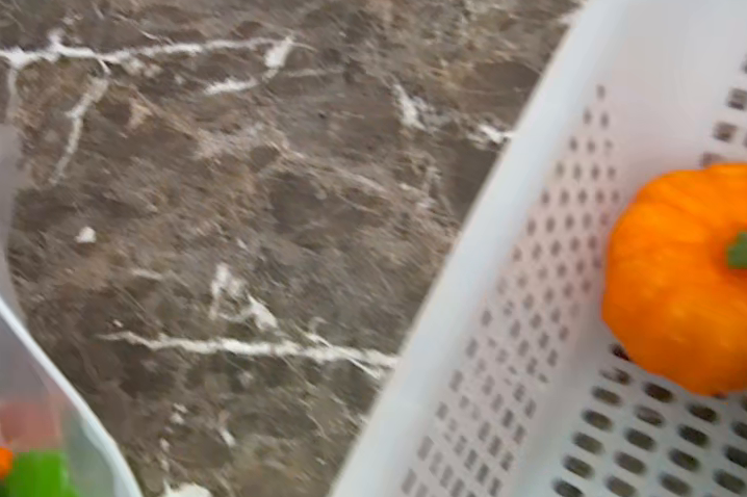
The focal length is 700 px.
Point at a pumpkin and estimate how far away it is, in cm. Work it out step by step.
Position in the image: (728, 275)
Edge pixels: (722, 396), (740, 162)
Size in pixels = √((740 - 722)² + (396 - 162)²) = 235 px
Actual size ≈ 7.5 cm
Depth = focal length × actual size / size in pixels = 700 × 7.5 / 235 = 22.3 cm
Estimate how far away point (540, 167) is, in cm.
21.2
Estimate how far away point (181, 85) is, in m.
0.40
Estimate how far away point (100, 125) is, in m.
0.41
